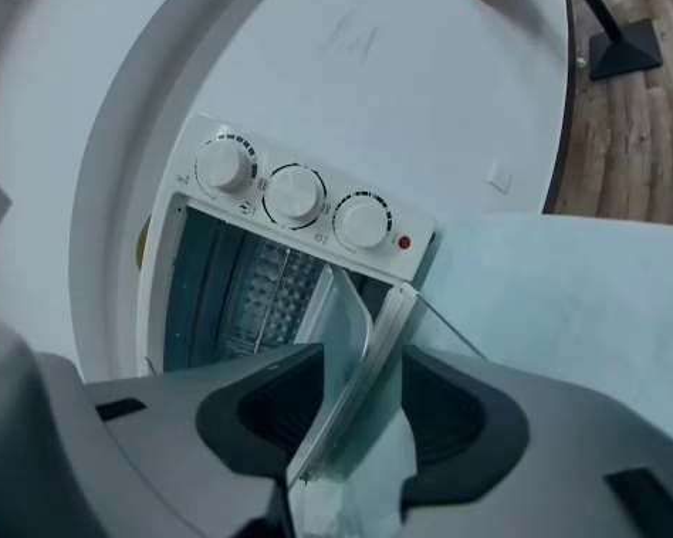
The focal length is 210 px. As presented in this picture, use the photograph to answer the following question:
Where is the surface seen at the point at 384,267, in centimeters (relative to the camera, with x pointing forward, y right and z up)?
(19.0, 4.2, 0.1)

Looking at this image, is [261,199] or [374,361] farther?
[374,361]

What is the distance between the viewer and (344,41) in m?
0.40

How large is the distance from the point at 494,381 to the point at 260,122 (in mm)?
597

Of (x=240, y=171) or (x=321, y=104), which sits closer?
(x=240, y=171)

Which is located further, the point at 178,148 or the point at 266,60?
the point at 266,60

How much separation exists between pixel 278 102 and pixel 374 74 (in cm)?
27.0

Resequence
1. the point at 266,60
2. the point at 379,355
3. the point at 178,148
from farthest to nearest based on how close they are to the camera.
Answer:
the point at 266,60 > the point at 379,355 > the point at 178,148

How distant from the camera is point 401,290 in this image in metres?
0.20

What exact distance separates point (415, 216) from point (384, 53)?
0.60m

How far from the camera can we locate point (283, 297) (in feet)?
1.44

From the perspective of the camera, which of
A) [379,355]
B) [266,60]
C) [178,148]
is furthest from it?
[266,60]

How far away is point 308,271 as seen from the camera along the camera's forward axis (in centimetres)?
42.6

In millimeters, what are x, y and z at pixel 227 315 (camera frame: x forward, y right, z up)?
(427, -222, -98)

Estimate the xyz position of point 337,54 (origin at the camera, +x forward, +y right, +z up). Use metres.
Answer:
(0.407, -0.015, 0.558)

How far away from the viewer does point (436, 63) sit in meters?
0.42

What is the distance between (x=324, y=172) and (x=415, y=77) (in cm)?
58.9

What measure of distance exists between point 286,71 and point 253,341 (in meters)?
0.64

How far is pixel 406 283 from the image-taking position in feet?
0.65

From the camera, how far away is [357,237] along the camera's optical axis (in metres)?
0.16

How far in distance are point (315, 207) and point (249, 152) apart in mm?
70

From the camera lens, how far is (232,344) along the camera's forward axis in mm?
441

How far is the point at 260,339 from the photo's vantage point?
0.45 m
